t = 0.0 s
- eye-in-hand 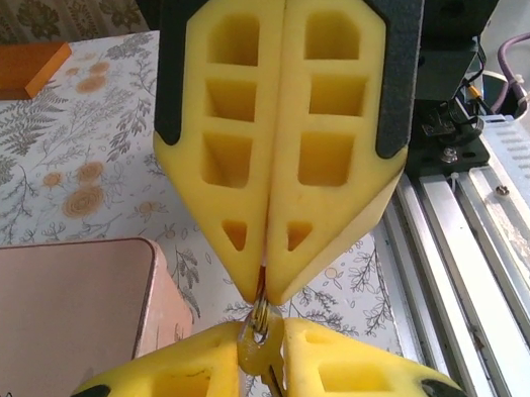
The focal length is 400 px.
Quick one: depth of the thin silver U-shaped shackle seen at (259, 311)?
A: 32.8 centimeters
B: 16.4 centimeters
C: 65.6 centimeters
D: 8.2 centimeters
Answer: D
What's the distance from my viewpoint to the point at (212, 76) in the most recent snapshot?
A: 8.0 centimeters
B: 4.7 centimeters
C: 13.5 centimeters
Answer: A
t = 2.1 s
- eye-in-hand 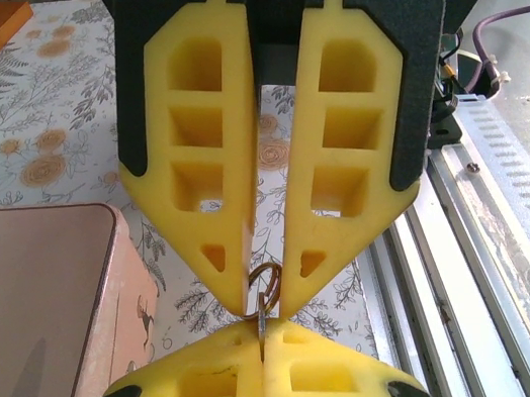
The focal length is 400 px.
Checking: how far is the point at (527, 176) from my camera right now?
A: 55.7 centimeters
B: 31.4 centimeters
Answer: B
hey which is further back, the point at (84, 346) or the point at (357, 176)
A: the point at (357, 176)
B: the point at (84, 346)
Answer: B
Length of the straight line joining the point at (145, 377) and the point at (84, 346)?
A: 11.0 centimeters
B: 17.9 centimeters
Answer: A
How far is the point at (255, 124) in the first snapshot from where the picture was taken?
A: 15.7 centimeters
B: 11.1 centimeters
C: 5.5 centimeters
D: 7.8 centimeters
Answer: D
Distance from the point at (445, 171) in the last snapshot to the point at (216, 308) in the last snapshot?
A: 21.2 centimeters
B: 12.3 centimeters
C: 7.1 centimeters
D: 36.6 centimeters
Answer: A
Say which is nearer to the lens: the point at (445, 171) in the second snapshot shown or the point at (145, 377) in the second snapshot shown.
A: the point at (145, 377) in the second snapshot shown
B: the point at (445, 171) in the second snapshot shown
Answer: A
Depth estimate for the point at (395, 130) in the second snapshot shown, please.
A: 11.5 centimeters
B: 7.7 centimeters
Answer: B
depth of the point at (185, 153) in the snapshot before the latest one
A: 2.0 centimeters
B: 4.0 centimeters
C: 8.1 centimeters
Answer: C
